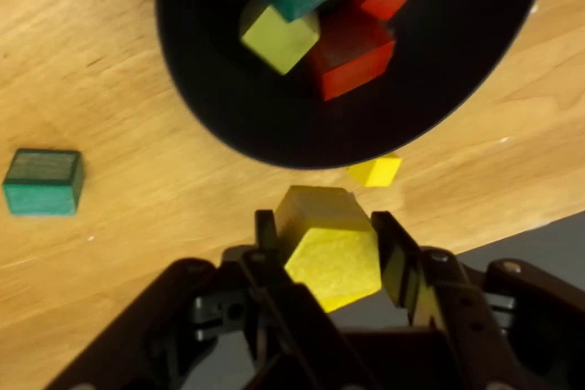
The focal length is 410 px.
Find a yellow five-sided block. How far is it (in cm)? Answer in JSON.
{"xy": [327, 235], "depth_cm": 14.0}
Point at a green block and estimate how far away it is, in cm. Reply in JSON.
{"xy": [43, 177], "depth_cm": 25.7}
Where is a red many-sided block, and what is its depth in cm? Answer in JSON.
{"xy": [349, 56], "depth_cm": 22.3}
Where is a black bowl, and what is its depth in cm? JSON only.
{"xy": [262, 109], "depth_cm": 24.5}
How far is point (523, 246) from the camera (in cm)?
45.7
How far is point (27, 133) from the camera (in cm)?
26.7
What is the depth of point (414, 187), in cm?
36.0
